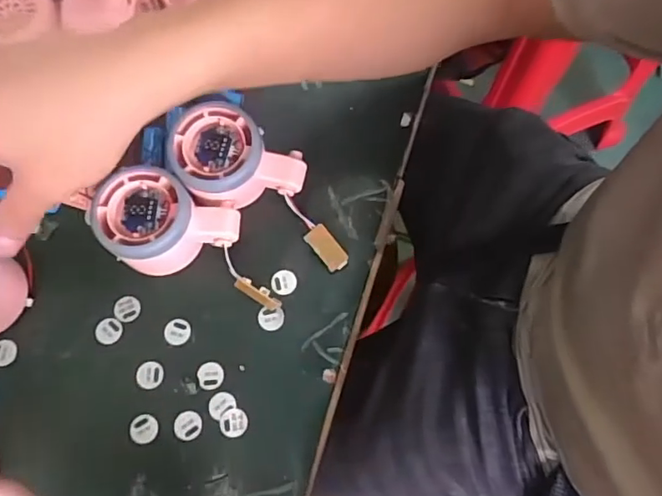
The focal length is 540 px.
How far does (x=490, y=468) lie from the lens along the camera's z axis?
0.497 m

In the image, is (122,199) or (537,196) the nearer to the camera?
(122,199)

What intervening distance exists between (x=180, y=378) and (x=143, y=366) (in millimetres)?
25

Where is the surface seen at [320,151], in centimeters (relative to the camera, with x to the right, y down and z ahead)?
(-0.8, -7.2, 40.4)

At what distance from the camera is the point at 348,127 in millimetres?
405

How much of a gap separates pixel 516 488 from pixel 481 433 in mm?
65

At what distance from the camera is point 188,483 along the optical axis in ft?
1.070

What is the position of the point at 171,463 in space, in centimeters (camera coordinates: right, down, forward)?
(-9.7, 13.1, 33.0)

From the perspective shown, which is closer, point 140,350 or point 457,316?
point 140,350

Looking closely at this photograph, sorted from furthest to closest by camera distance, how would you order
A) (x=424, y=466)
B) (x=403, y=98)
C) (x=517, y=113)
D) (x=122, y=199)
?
(x=517, y=113) → (x=424, y=466) → (x=403, y=98) → (x=122, y=199)

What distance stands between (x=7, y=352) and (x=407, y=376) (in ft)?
1.152

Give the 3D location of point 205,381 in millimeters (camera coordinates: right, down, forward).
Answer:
(-79, 84, 344)

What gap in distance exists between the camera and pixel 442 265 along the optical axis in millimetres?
552

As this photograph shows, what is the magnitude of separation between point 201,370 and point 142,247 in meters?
0.087

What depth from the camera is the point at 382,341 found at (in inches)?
22.37

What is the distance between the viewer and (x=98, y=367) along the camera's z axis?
1.137 ft

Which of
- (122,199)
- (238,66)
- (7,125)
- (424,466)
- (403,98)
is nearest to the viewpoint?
(7,125)

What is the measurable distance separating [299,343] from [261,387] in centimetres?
3.7

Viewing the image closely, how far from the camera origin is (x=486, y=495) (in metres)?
0.514

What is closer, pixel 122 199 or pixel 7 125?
pixel 7 125

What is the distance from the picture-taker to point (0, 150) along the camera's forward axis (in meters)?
0.255

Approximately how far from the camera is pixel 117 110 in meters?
0.259

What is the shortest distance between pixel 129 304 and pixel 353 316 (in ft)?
0.487
